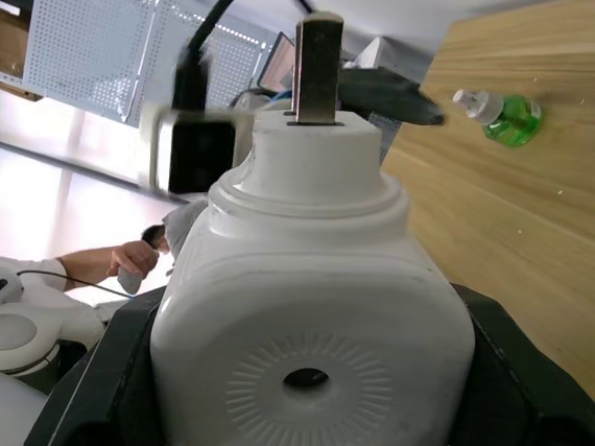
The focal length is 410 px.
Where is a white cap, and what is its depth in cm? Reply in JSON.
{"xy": [482, 104], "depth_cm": 39.3}
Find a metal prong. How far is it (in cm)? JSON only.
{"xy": [322, 28], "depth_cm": 6.8}
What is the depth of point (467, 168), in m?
0.492
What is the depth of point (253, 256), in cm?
6.5
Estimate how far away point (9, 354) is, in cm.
31.1
